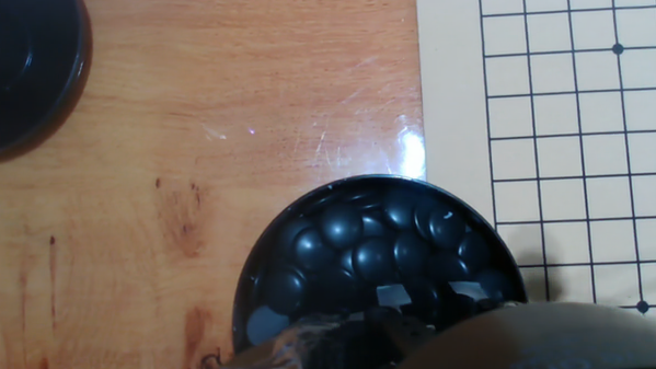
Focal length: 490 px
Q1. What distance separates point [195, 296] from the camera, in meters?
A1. Around 0.269 m

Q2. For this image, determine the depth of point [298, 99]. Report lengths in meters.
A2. Around 0.274 m

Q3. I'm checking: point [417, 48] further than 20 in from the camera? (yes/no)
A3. No

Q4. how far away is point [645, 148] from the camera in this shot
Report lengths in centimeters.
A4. Around 25.8 cm

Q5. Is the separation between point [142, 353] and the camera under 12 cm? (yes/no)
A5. No

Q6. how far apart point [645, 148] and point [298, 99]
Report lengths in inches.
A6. Around 7.3 in

